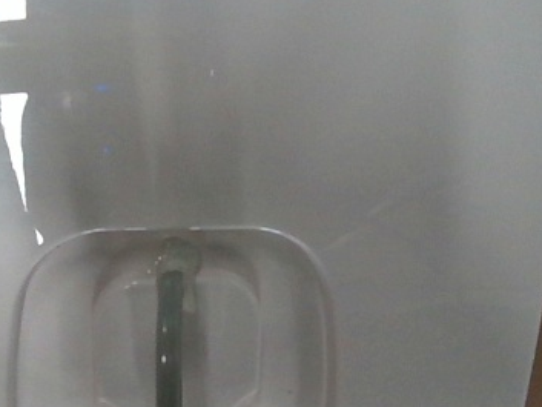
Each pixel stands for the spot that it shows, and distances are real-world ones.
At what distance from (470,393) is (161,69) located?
0.171 m

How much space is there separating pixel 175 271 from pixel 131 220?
23 millimetres

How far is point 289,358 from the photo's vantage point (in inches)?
8.50

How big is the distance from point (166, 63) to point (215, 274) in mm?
71

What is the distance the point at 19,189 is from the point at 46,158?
14 millimetres

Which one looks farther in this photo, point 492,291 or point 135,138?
point 492,291

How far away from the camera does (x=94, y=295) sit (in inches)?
7.61

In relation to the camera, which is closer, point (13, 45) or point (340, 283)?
point (13, 45)

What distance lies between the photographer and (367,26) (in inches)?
7.77

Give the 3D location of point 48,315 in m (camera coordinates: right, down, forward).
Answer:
(-0.075, 0.038, 0.193)

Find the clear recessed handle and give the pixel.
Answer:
(172,341)

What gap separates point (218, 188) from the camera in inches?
7.81

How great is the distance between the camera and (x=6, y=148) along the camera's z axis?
181mm

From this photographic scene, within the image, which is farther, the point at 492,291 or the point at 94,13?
the point at 492,291

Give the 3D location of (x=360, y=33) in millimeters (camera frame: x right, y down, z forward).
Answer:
(28, -54, 197)

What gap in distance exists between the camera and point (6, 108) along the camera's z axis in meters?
0.179

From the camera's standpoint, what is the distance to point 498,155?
217mm

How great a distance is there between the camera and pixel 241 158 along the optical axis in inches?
7.79
